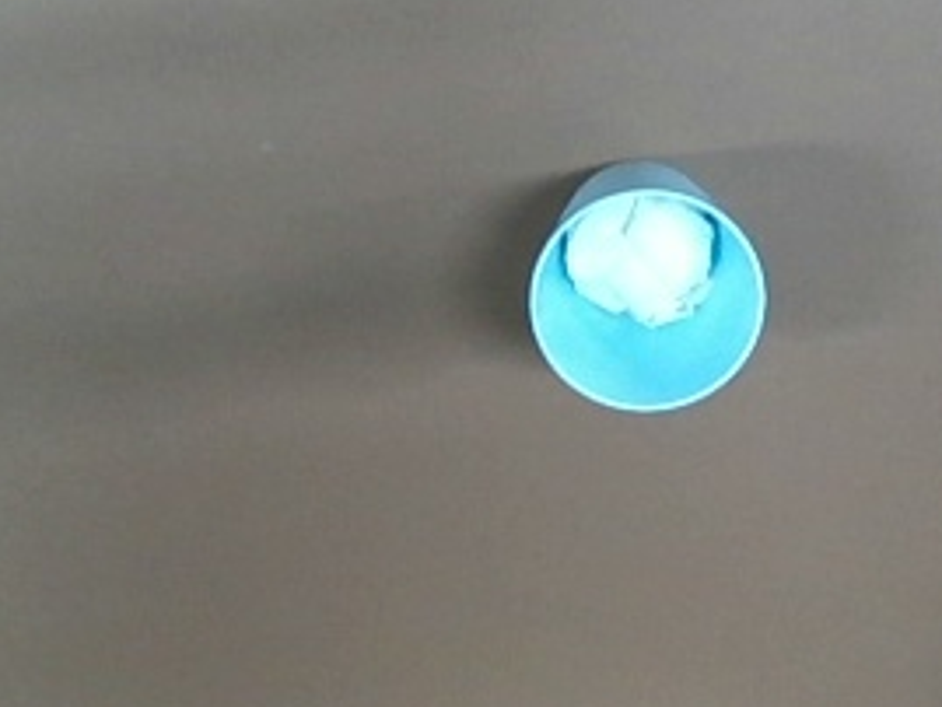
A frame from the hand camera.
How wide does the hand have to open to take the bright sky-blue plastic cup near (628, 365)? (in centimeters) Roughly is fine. About 8 cm
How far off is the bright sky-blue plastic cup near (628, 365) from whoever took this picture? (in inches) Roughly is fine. About 19 in
